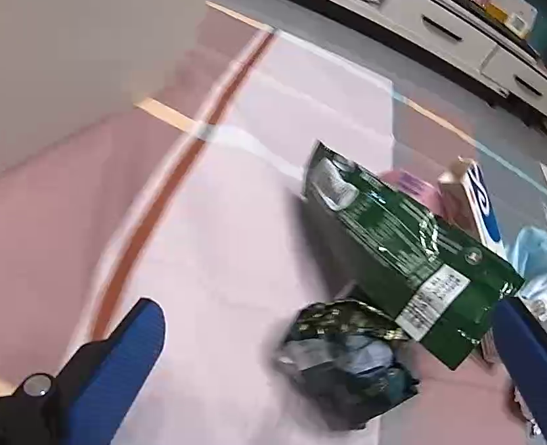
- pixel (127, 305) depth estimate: 18 centimeters
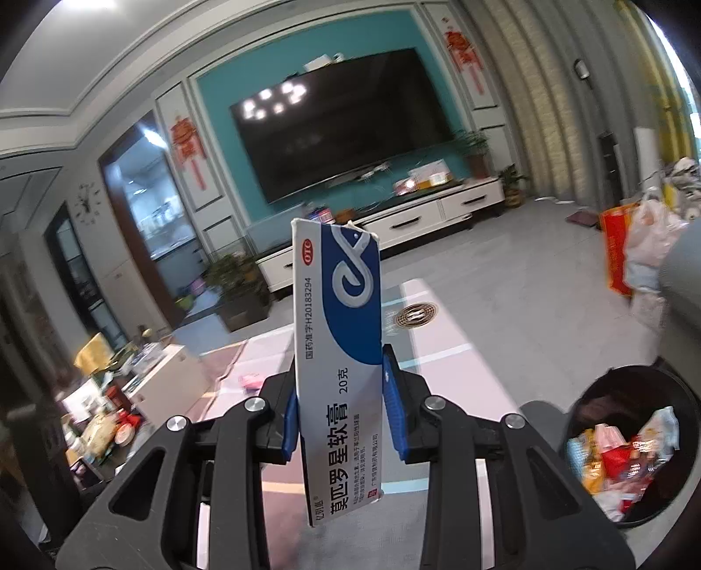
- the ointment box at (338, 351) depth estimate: 10 centimeters
